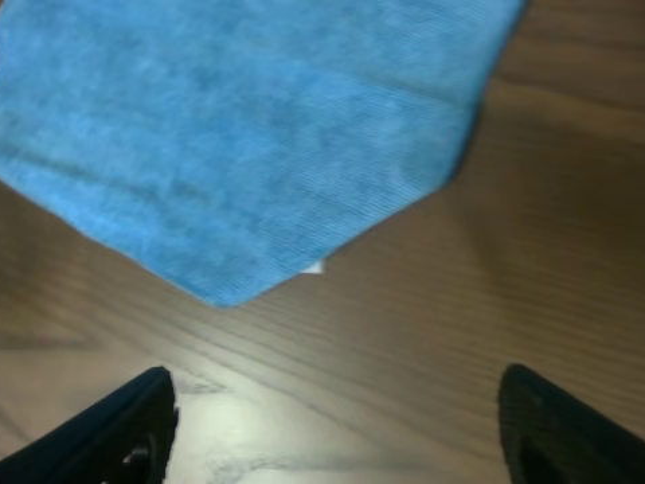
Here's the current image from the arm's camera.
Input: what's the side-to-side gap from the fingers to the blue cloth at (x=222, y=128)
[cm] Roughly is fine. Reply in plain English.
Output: Should be 6 cm to the left.
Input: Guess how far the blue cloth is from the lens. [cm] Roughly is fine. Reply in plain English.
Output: Its depth is about 25 cm.
